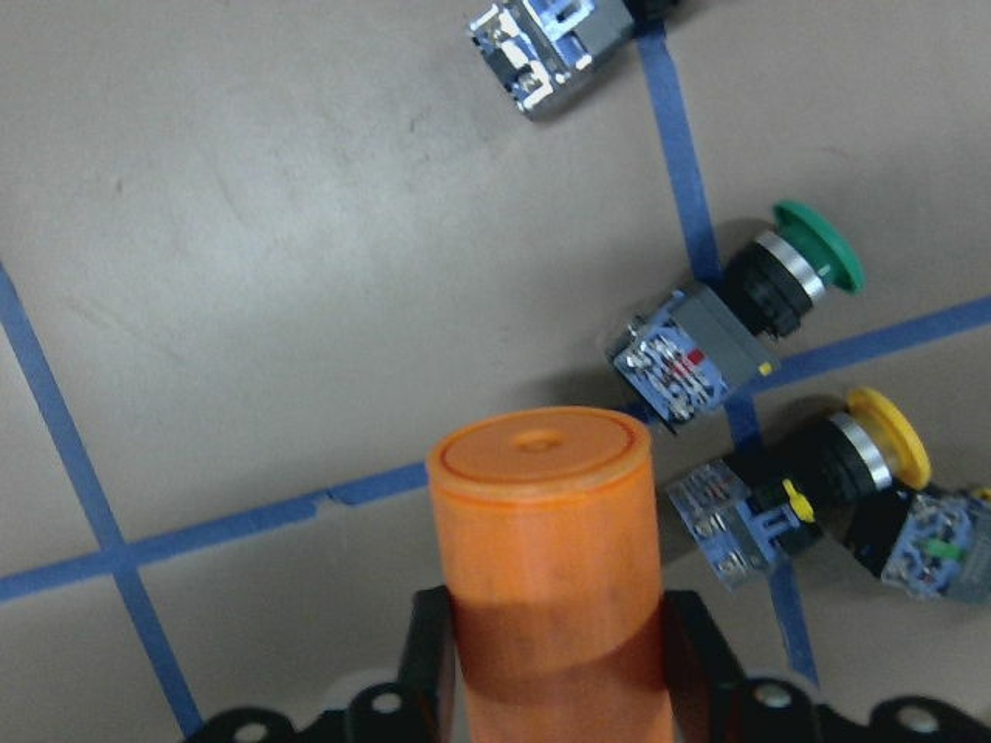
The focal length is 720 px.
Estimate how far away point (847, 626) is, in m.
0.277
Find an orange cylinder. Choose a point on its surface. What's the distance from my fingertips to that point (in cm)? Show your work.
Where the fingertips would meet: at (555, 631), depth ≈ 16.0 cm
Orange cylinder: at (545, 510), depth ≈ 12.6 cm
Forward = object depth - fingertip depth = 12.6 - 16.0 = -3.4 cm
Right of the fingertips ≈ -0.4 cm
Down from the fingertips ≈ -3.4 cm
Distance = √(forward² + right² + down²) = √((-3.4)² + (-0.4)² + (-3.4)²) = 4.8 cm
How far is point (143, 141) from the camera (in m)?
0.240
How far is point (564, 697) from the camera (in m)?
0.135
